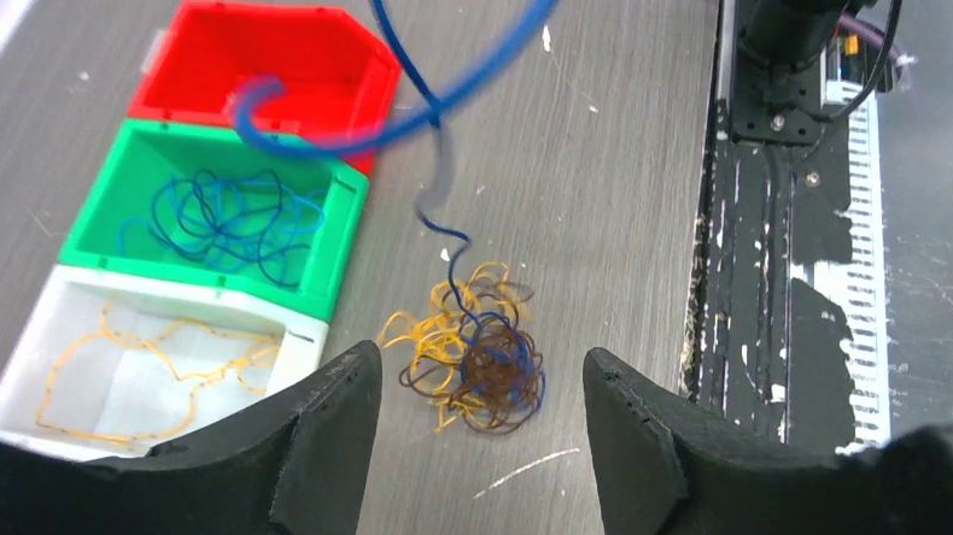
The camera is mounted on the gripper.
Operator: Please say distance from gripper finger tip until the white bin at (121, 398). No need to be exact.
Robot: about 381 millimetres
